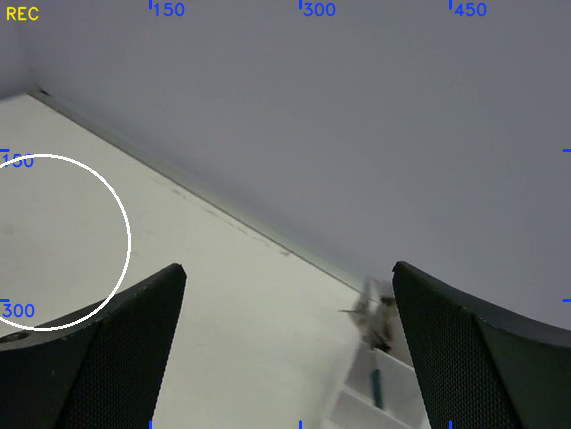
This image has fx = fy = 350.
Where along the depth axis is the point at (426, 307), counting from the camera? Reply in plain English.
The depth of the point at (426, 307) is 113 millimeters.

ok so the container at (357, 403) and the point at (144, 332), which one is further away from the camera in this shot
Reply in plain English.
Of the two, the container at (357, 403) and the point at (144, 332), the farther is the container at (357, 403).

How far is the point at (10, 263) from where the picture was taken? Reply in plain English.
The point at (10, 263) is at a depth of 478 millimeters.

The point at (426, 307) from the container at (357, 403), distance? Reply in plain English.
Measured in 3D, the distance from the point at (426, 307) to the container at (357, 403) is 318 millimeters.

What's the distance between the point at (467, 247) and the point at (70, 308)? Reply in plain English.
The point at (70, 308) lies at a distance from the point at (467, 247) of about 543 millimeters.

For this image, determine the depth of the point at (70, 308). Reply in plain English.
In this image, the depth of the point at (70, 308) is roughly 456 millimeters.

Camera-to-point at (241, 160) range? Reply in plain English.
The photo places the point at (241, 160) at a depth of 597 millimeters.

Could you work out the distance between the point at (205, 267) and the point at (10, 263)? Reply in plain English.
Measured in 3D, the distance from the point at (205, 267) to the point at (10, 263) is 264 millimeters.

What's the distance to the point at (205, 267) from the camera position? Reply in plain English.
From where the picture was taken, the point at (205, 267) is about 549 millimeters away.

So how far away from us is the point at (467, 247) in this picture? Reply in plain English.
The z-distance from the camera to the point at (467, 247) is 487 millimeters.

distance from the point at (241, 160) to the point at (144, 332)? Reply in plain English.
The distance from the point at (241, 160) to the point at (144, 332) is 510 millimeters.

